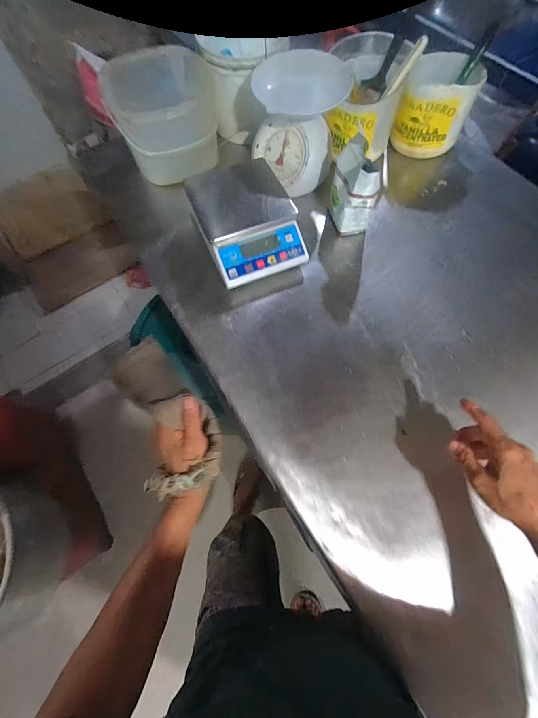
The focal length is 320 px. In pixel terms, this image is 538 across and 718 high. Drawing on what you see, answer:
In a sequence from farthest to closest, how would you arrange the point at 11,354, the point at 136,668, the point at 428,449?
the point at 11,354
the point at 428,449
the point at 136,668

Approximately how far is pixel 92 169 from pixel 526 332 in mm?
1217

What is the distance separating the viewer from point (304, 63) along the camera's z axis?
0.650 m

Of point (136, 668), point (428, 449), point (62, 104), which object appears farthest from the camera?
point (62, 104)

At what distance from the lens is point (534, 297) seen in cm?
62.0

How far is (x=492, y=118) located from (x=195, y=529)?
1.853 metres

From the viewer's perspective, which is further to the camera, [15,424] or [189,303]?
[15,424]

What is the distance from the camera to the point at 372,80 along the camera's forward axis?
0.700m

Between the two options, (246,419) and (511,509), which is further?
(246,419)

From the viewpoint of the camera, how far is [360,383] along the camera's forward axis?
0.570 m

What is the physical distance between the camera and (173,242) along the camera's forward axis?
674mm

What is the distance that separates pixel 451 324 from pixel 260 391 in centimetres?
38.6

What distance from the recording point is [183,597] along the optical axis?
1041mm

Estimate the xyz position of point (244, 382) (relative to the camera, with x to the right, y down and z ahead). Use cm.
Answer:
(-4.3, 4.1, 56.6)

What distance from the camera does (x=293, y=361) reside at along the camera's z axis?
58.6cm

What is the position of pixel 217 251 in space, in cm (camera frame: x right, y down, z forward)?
(-9.6, -19.8, 58.9)

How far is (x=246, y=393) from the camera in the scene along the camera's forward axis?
1.836ft

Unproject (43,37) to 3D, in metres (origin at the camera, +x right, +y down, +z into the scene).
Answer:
(-0.992, -1.412, 1.406)

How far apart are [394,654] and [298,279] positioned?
60.9cm

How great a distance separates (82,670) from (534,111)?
1.590m

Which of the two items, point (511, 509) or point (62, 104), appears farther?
point (62, 104)

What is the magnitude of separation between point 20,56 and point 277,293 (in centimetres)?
179.6

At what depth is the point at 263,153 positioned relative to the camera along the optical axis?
2.307 feet
